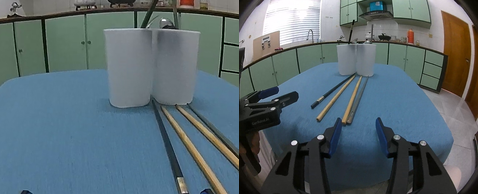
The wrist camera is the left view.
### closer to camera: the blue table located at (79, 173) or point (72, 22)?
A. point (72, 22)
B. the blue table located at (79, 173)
B

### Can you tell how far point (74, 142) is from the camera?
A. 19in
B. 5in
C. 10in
C

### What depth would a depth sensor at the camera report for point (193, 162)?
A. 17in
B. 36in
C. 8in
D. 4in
C

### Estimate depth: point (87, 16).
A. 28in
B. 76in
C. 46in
B

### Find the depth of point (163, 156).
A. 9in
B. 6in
A

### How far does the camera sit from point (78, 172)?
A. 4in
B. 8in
B

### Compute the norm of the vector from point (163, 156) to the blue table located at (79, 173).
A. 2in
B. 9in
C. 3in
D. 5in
C

